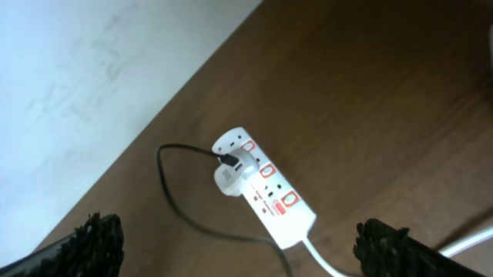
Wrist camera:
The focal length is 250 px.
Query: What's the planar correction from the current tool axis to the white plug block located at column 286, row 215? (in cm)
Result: right 5.7 cm and down 17.0 cm
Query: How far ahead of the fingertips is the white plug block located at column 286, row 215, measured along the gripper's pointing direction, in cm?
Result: roughly 19.7 cm
